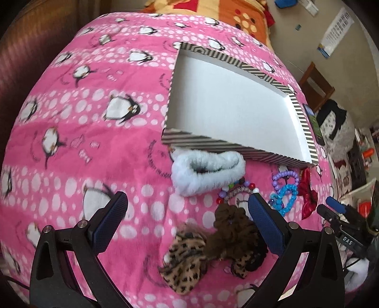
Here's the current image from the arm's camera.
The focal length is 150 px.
1. the red bow hair clip at pixel (308, 192) vs the pale blue fluffy scrunchie at pixel (208, 175), which is further away
The red bow hair clip
2. Tell me whether the striped shallow box at pixel (182, 139) is closer to the camera than the leopard-print scrunchie at pixel (189, 258). (yes/no)
No
3. Nearer to camera: point (181, 107), or point (121, 259)?
Point (121, 259)
